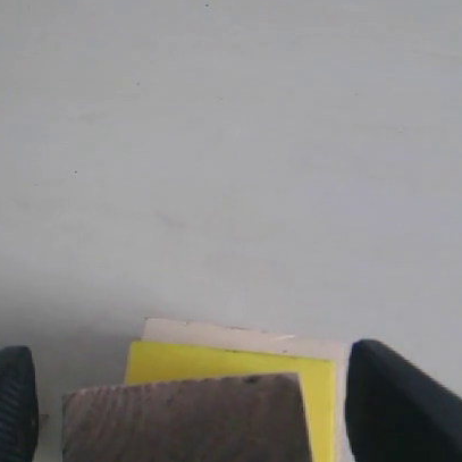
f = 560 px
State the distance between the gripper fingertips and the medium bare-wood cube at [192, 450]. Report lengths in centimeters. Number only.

1.5

